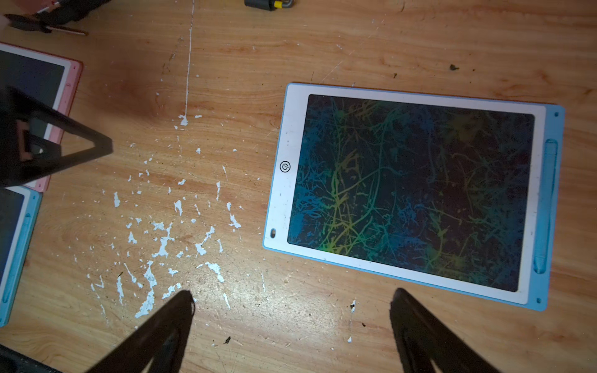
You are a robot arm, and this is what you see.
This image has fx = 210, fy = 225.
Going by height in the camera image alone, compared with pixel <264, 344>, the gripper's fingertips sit higher.
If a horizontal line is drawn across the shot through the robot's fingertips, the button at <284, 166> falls above it.
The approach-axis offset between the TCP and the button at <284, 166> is 169 mm.
